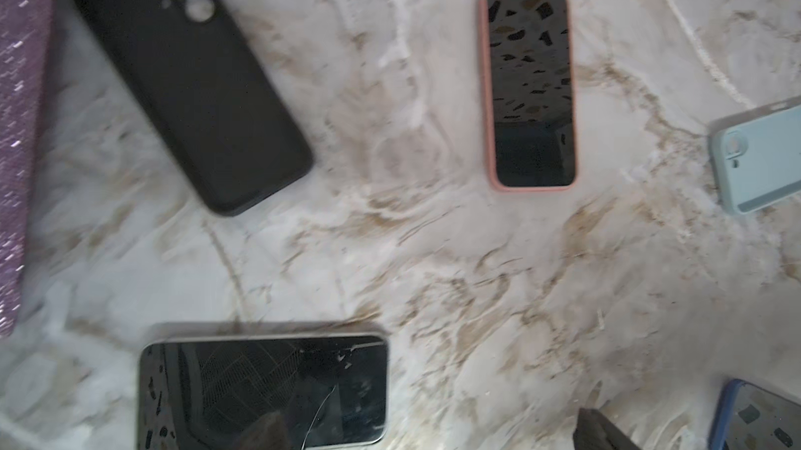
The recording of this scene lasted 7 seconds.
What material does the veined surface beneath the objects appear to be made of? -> Marble or marble-like stone
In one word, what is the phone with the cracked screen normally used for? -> Communication
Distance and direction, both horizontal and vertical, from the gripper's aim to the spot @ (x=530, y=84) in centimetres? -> Adjust 7.8 cm right and 7.4 cm up.
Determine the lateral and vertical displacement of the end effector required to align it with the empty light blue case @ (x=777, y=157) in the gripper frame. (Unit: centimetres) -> 33.2 cm right and 1.3 cm up to line up with the empty light blue case @ (x=777, y=157).
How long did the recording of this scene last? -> 7 seconds
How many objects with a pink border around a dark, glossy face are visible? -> There is one such object.
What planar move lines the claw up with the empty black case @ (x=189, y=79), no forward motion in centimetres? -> 14.9 cm left and 7.9 cm up should do it.
